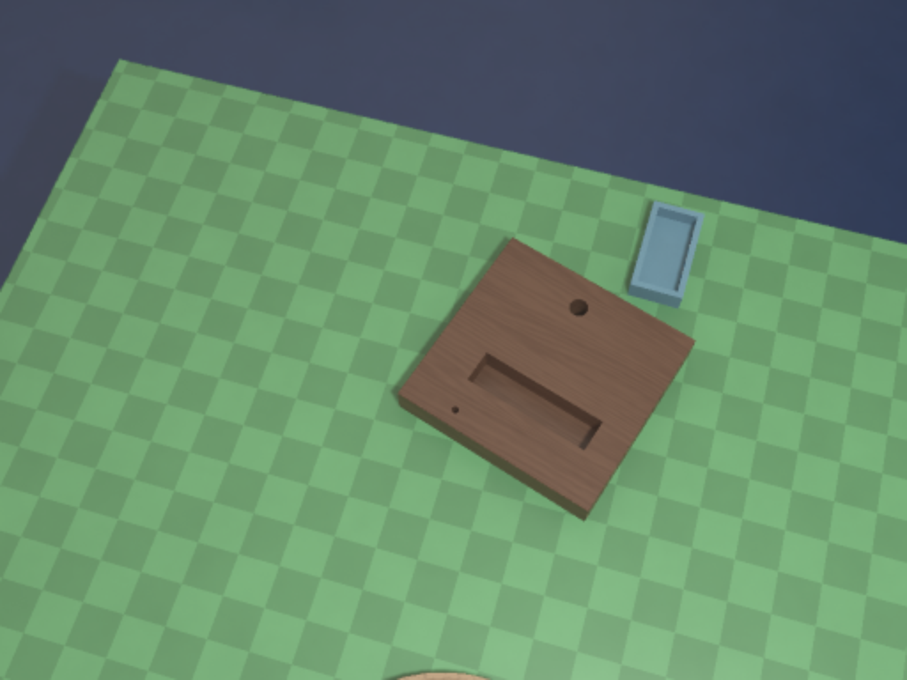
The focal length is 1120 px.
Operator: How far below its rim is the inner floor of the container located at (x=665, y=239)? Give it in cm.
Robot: 1.3
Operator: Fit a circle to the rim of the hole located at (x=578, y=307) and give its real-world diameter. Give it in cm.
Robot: 1.5
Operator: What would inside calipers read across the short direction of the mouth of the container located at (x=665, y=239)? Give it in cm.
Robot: 3.2
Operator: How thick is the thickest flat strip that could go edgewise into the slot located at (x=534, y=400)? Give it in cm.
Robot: 2.7
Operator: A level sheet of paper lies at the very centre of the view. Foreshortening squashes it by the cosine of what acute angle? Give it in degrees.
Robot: 25
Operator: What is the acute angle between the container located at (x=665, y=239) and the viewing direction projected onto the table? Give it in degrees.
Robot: 18
